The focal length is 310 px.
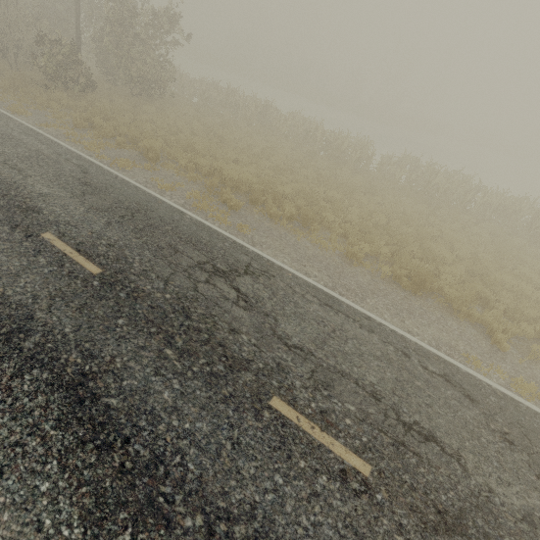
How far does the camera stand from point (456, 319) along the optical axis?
8523 millimetres

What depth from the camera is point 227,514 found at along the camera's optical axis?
3.42m

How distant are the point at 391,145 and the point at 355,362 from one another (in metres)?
32.0

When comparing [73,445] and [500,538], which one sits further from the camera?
[500,538]

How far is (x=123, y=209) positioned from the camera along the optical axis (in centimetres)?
829

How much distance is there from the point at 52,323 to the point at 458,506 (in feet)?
21.2

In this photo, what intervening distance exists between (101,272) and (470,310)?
9123 millimetres

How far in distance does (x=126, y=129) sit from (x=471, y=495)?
14.8 metres

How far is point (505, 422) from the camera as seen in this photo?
570 cm

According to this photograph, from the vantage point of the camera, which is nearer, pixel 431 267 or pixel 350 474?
pixel 350 474

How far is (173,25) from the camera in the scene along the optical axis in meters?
18.2

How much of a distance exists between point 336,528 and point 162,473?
84.7 inches

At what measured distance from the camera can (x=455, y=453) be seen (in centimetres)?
484

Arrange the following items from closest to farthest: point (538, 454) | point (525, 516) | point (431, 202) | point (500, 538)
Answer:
point (500, 538) < point (525, 516) < point (538, 454) < point (431, 202)

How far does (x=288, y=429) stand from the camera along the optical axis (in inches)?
174

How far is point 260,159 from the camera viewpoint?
14860 millimetres

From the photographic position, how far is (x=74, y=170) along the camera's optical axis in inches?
372

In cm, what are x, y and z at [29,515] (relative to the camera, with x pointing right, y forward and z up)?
(-244, 299, -251)

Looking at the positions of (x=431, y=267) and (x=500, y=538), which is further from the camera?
(x=431, y=267)

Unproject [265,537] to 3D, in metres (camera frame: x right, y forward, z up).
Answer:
(-0.06, 3.33, -2.96)

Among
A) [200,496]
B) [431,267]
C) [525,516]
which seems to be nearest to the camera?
[200,496]

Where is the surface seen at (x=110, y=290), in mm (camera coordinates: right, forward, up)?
(-2974, 5705, -393)
